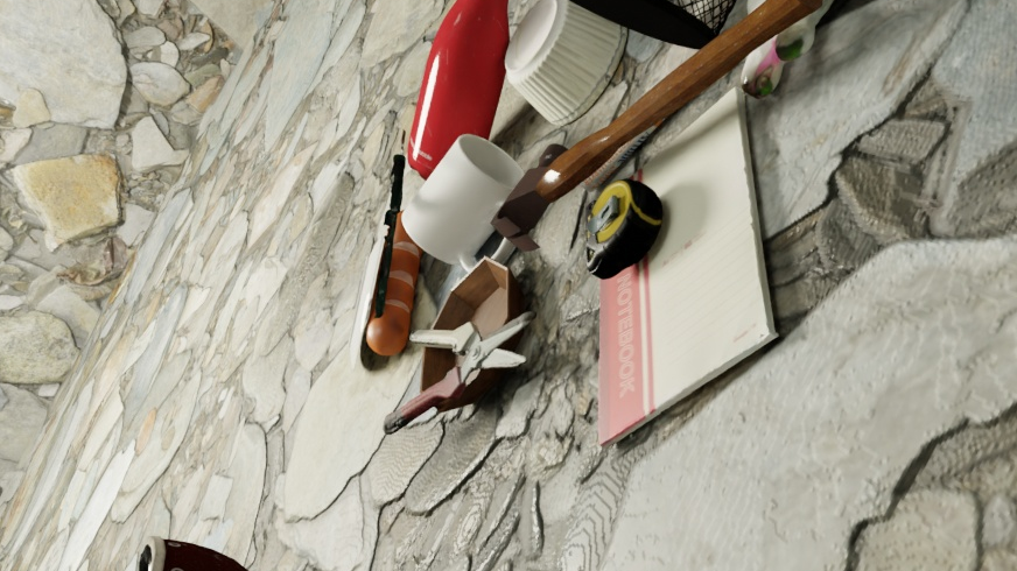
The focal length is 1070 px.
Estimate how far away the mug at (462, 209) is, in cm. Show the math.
Opposite edges: (491, 141), (429, 254)
True size ≈ 11.2 cm
Apparent size = √((491 - 429)² + (254 - 141)²) = 129 px
Distance = focal length · true size / apparent size = 1070 · 11.2 / 129 = 92.9 cm
